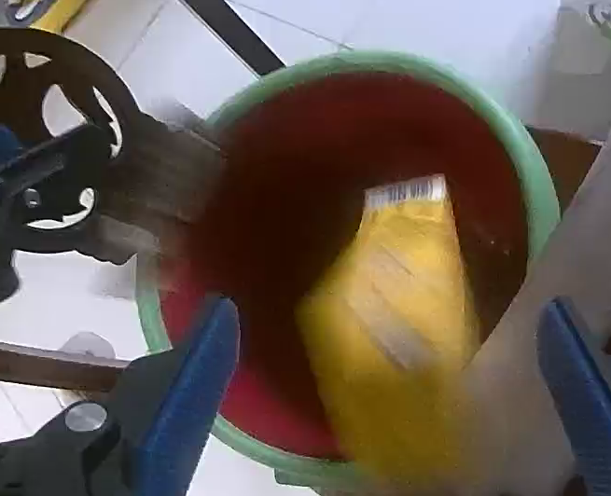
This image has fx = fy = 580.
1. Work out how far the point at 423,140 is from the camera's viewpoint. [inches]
14.1
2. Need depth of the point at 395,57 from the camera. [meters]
0.315
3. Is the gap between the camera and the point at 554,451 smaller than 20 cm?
Yes.
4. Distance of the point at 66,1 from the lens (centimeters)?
149.2
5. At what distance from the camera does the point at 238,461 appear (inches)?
40.6
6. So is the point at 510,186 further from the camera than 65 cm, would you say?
No.
